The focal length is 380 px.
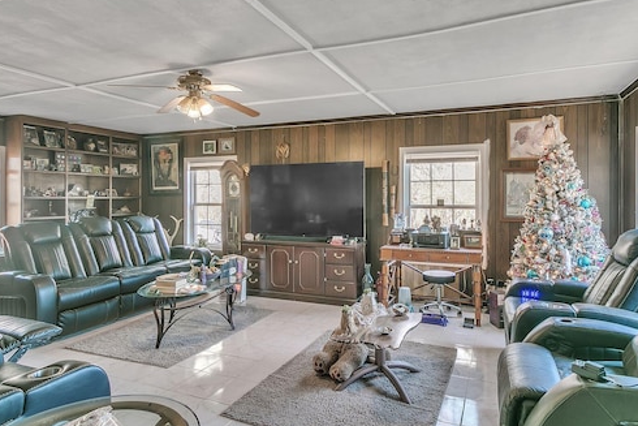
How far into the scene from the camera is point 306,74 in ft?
11.0

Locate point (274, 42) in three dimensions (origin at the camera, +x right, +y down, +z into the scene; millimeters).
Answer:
(-303, -1187, 2624)

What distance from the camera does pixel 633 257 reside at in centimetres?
246

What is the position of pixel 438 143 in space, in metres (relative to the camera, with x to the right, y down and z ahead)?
(1.57, -0.91, 4.79)

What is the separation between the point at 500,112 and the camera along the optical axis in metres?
4.42

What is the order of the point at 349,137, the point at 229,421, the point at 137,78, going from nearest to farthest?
the point at 229,421
the point at 137,78
the point at 349,137

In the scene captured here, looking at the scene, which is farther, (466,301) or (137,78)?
(466,301)

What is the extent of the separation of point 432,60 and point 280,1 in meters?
1.40

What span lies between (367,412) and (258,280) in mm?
3285

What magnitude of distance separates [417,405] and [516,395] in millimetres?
1098

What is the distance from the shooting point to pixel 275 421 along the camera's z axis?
243cm

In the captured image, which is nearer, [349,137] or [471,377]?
[471,377]

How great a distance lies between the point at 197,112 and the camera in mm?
3309

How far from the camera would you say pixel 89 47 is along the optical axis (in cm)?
283

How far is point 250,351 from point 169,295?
3.07ft

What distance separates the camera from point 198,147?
21.5 ft

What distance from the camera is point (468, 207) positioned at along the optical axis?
4.76m

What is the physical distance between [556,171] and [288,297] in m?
3.65

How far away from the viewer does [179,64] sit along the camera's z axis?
10.2 feet

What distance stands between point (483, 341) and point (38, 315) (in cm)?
413

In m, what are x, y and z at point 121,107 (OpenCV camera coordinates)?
(-2.35, -1.28, 4.79)

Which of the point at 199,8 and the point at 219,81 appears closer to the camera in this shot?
the point at 199,8

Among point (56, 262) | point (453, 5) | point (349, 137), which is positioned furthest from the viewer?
point (349, 137)
